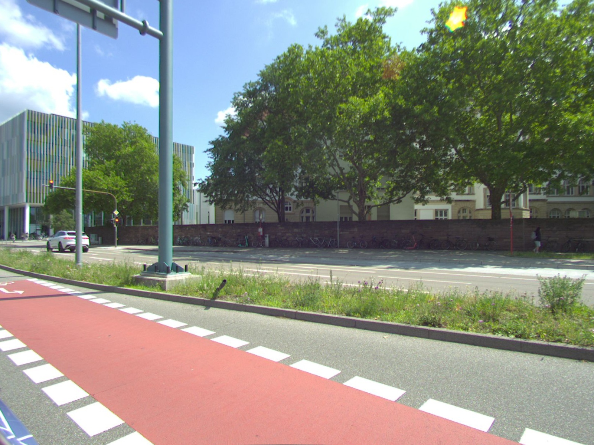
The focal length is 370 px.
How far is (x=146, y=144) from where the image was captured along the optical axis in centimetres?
4948

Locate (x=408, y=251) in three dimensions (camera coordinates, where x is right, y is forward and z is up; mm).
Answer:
(7952, 26568, -2016)

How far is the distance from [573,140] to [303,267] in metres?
14.8

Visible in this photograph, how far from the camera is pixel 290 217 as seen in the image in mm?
54343

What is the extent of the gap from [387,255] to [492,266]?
692cm

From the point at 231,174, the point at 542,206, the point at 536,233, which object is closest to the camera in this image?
the point at 536,233

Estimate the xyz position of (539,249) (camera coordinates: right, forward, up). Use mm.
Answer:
(15027, 23320, -1599)

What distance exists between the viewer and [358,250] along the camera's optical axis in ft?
92.7

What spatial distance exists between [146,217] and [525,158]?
157 ft

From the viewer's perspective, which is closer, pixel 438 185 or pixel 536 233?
pixel 536 233

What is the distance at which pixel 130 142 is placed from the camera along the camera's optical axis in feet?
164

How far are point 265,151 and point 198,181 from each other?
7268 millimetres

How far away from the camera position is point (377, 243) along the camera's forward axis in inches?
1159

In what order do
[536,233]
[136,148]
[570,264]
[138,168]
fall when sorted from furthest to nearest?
1. [136,148]
2. [138,168]
3. [536,233]
4. [570,264]

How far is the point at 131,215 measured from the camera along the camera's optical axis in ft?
155

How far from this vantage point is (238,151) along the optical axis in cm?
3095

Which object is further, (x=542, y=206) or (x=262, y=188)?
(x=542, y=206)

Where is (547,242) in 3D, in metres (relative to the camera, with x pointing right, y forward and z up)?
(16.68, 25.07, -1.29)

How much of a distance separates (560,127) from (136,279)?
2217 centimetres

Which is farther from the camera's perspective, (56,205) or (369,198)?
(56,205)

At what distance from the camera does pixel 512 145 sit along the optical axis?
72.8 ft

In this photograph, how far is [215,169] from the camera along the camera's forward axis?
1269 inches

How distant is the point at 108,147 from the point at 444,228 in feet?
139
